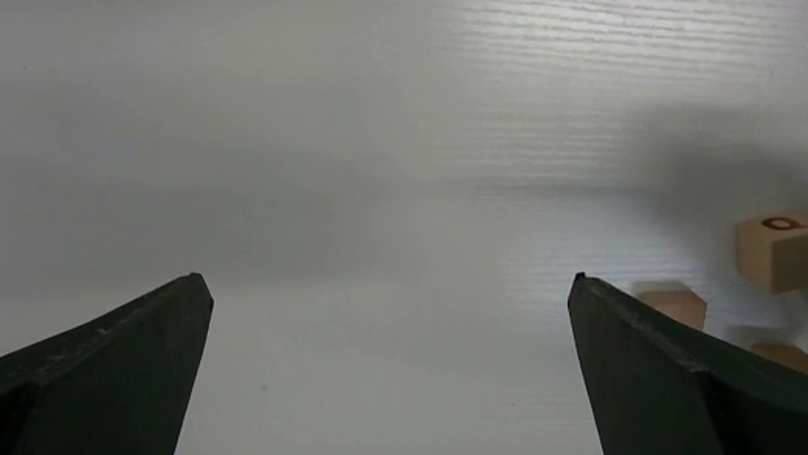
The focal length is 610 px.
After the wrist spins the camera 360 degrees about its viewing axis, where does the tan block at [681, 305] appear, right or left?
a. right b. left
a
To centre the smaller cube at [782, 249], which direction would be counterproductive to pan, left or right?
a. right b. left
b
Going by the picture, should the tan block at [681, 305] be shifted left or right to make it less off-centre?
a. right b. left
b
